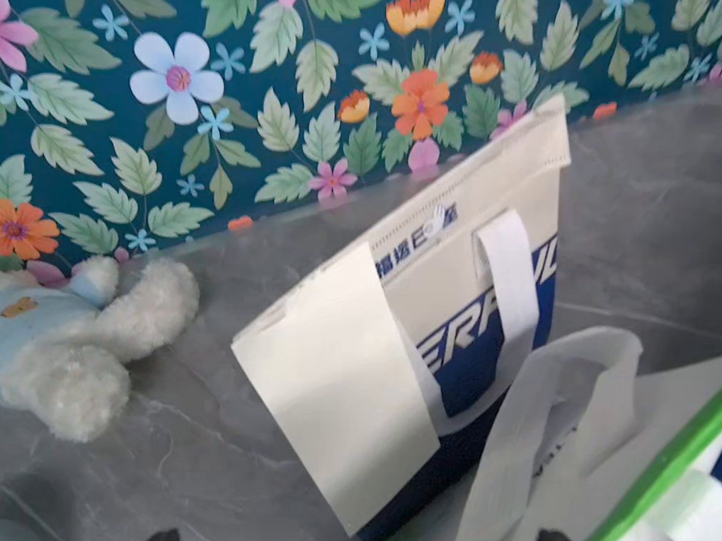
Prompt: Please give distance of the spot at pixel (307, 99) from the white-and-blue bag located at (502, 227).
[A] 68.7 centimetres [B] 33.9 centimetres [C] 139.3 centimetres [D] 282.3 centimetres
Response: B

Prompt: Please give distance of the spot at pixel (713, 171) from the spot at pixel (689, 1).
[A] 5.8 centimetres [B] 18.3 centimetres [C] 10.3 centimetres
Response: B

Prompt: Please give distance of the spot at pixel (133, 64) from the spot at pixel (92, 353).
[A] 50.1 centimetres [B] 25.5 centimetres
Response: B

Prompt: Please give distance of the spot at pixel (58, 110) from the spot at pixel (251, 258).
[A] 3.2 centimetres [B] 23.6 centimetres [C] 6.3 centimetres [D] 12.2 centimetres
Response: B

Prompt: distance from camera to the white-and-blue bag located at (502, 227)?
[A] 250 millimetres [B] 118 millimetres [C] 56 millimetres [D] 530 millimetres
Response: A

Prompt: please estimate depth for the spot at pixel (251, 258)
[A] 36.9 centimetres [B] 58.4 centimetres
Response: B

